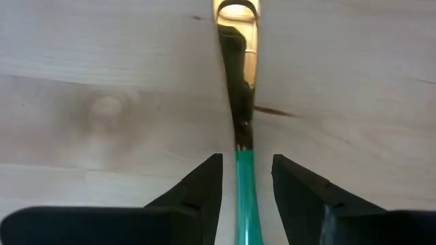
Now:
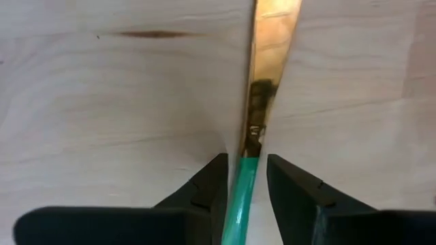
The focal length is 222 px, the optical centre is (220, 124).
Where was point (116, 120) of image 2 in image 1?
hidden
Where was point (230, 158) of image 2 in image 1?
hidden
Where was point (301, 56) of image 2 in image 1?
[373, 149]
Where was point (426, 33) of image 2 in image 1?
out of view
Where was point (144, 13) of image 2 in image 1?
[269, 96]
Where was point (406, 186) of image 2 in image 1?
out of view
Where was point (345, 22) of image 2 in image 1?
[418, 132]
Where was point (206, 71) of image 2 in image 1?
[297, 143]
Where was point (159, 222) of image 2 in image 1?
on the gripper
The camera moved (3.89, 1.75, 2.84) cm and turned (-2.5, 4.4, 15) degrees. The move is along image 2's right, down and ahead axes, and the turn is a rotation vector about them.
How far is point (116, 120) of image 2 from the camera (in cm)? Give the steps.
In image 1: hidden, so can't triangulate
Depth by eye ≈ 9.4 cm
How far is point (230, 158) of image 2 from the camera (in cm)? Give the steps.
In image 1: hidden, so can't triangulate
Depth by eye ≈ 10.9 cm
